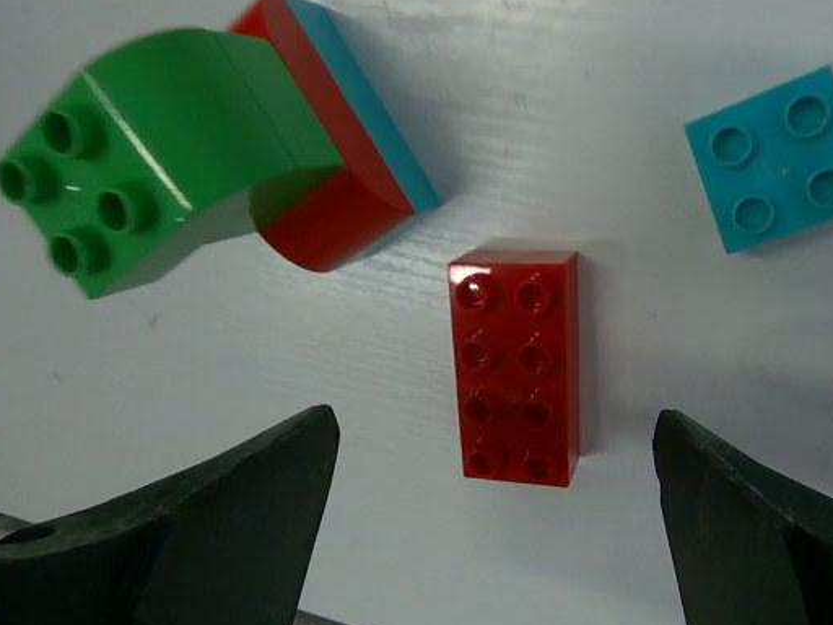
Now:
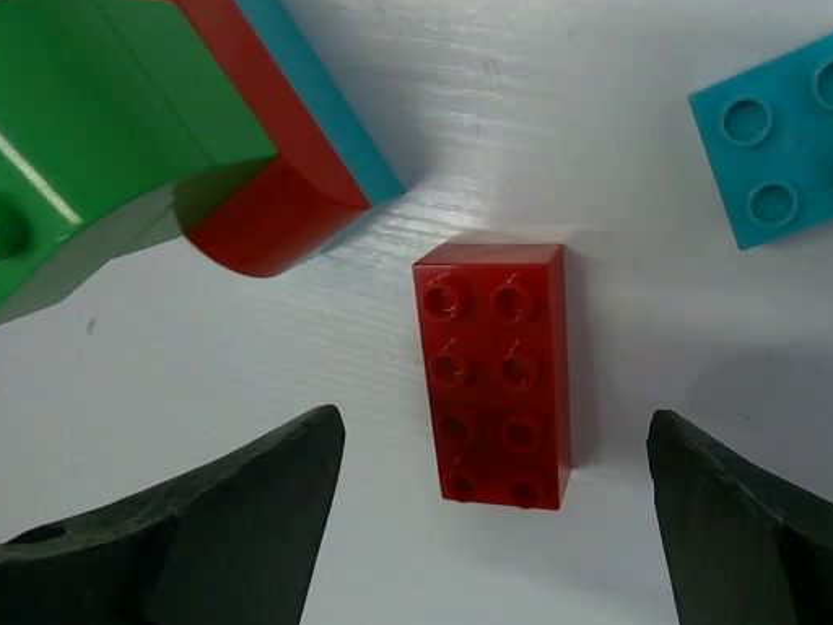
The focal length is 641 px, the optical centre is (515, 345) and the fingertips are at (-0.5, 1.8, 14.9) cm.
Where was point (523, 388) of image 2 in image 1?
[539, 372]
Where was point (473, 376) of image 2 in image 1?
[497, 362]
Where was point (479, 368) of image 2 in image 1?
[502, 355]
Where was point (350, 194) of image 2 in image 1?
[399, 201]
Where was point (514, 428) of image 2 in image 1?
[531, 409]
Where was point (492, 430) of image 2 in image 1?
[511, 410]
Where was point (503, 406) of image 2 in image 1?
[522, 388]
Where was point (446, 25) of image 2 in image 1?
[484, 65]
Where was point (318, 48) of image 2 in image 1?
[374, 81]
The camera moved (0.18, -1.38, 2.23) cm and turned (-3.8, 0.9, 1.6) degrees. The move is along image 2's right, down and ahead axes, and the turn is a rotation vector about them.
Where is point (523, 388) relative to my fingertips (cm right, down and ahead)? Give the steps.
Match in image 1: (539, 372)
Lens distortion: small
Without the rotation = (539, 372) rotated by (3.8, -0.9, -1.6) degrees = (529, 329)
Parallax in y = 329 - 388 = -59 px
Pixels from centre = 329 - 345 = -16 px
Depth = (focal length * move down - pixels from centre * move ahead) / parallax = (641 * (-1.38) - (-16) * 2.23) / (-59) = (-884.58 - (-35.68)) / (-59) = -848.9 / (-59) = 14.4 cm
Right of the camera = (x - centre x) * depth / focal length = (523 - 515) * 14.4 / 641 = 0.2 cm
Down from the camera = (y - centre y) * depth / focal length = (388 - 345) * 14.4 / 641 = 1.0 cm
Offset = (right, down, depth) - fingertips = (0.2, 1.0, 14.4) - (-0.5, 1.8, 14.9) = (0.7, -0.8, -0.5) cm
Between the fingers? yes
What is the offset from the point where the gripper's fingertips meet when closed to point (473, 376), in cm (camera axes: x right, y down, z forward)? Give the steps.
Match in image 1: (497, 362)
Lens distortion: small
Without the rotation = (497, 362) rotated by (3.8, -0.9, -1.6) degrees = (487, 320)
Parallax in y = 320 - 376 = -56 px
Pixels from centre = 320 - 345 = -25 px
Depth = (focal length * move down - pixels from centre * move ahead) / parallax = (641 * (-1.38) - (-25) * 2.23) / (-56) = (-884.58 - (-55.75)) / (-56) = -828.83 / (-56) = 14.8 cm
Right of the camera = (x - centre x) * depth / focal length = (473 - 515) * 14.8 / 641 = -1.0 cm
Down from the camera = (y - centre y) * depth / focal length = (376 - 345) * 14.8 / 641 = 0.7 cm
Offset = (right, down, depth) - fingertips = (-1.0, 0.7, 14.8) - (-0.5, 1.8, 14.9) = (-0.5, -1.1, -0.1) cm
Between the fingers? maybe
